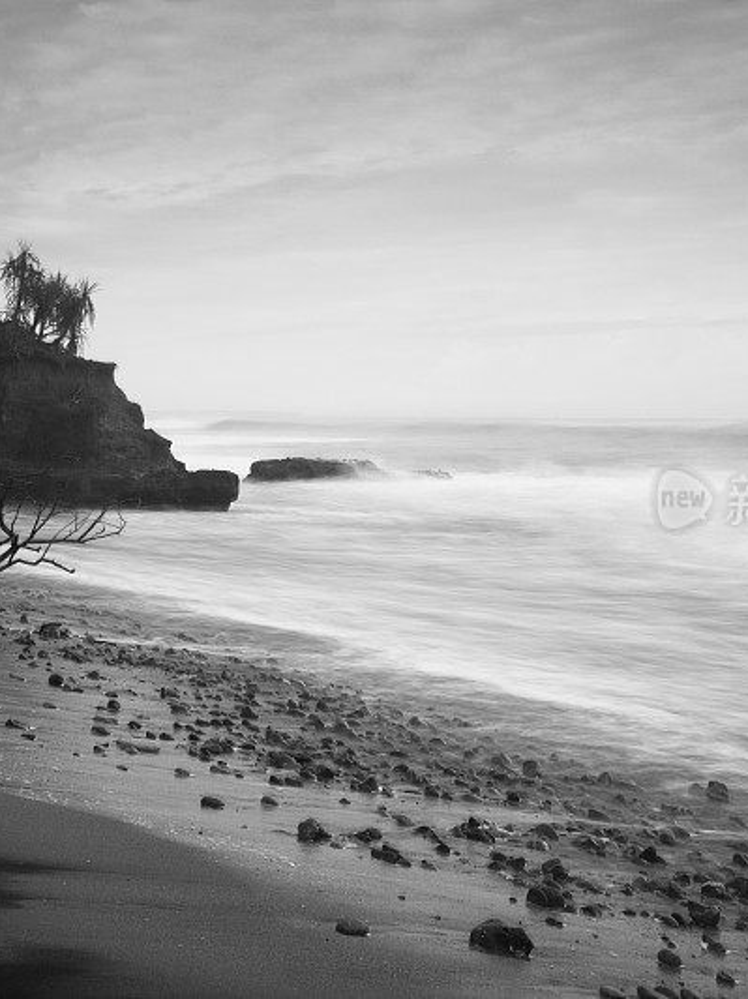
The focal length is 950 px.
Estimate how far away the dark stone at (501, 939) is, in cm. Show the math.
Edge pixels: (469, 931), (534, 948)
True size ≈ 23.8 cm
Apparent size = √((534 - 469)² + (948 - 931)²) = 67 px
Distance from the camera = focal length · true size / apparent size = 950 · 23.8 / 67 = 337.5 cm
